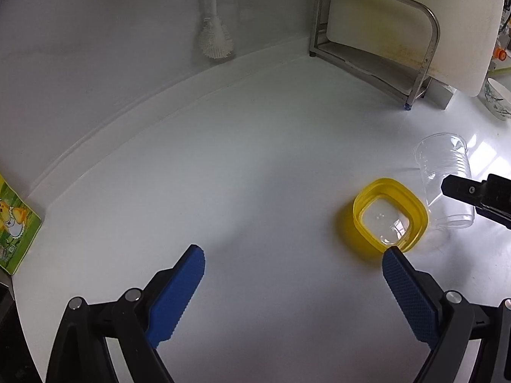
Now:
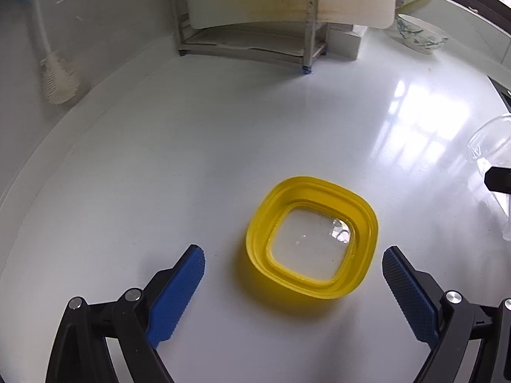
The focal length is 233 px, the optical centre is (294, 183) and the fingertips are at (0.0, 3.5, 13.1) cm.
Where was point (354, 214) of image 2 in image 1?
[415, 214]
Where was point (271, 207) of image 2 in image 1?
[369, 192]
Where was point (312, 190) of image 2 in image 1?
[396, 191]
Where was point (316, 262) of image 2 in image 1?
[384, 235]
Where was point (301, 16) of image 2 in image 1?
[416, 66]
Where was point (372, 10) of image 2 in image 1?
[466, 80]
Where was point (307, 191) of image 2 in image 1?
[392, 190]
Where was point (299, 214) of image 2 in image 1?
[382, 202]
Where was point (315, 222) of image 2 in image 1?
[390, 211]
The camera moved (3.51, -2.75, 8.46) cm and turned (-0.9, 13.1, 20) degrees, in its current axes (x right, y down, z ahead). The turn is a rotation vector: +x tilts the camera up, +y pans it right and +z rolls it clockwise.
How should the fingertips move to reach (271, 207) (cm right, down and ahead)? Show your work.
Same point in image 1: (369, 192)
Lens distortion: too large to triangulate
Depth ≈ 14.3 cm
Right of the camera = (x - centre x) * depth / focal length = (271 - 294) * 14.3 / 233 = -1.4 cm
Down from the camera = (y - centre y) * depth / focal length = (207 - 183) * 14.3 / 233 = 1.5 cm
Offset = (right, down, depth) - fingertips = (-1.4, 1.5, 14.3) - (0.0, 3.5, 13.1) = (-1.4, -2.0, 1.2) cm
If I closed now, would that point be between the fingertips? no
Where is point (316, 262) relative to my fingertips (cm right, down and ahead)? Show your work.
Same point in image 1: (384, 235)
Lens distortion: small
Without the rotation = (384, 235) rotated by (0.9, -13.1, -20) degrees = (338, 205)
Shift in y = 205 - 262 = -57 px
Pixels from centre = 205 - 183 = 22 px
Depth = (focal length * move down - pixels from centre * move ahead) / shift = (233 * (-2.75) - 22 * 8.46) / (-57) = (-640.75 - 186.12) / (-57) = -826.87 / (-57) = 14.5 cm
Right of the camera ≈ 1.5 cm
Down from the camera ≈ 5.2 cm
Offset = (right, down, depth) - fingertips = (1.5, 5.2, 14.5) - (0.0, 3.5, 13.1) = (1.5, 1.7, 1.4) cm
If I closed now, would that point be between the fingertips? no
